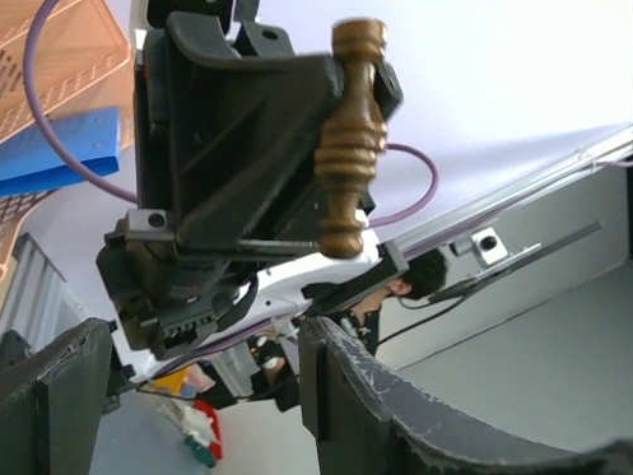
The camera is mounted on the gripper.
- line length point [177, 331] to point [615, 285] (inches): 148.9
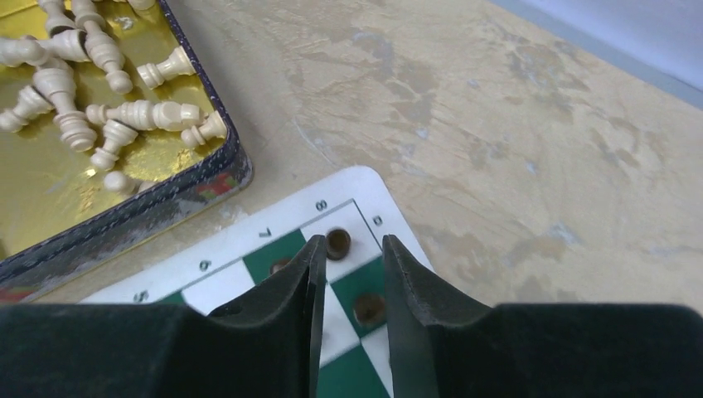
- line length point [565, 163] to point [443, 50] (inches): 4.5
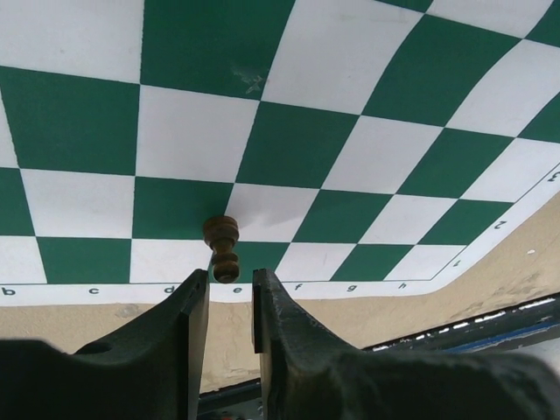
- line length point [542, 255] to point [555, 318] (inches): 5.9
